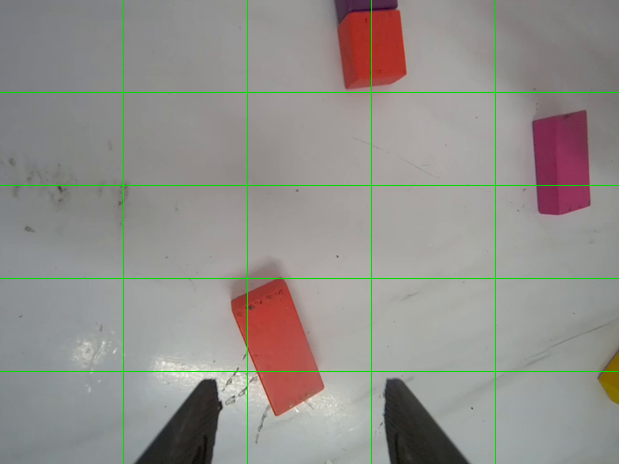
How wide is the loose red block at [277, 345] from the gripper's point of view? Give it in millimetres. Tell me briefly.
29 mm or so.

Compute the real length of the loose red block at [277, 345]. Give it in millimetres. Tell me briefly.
Maybe 61 mm.

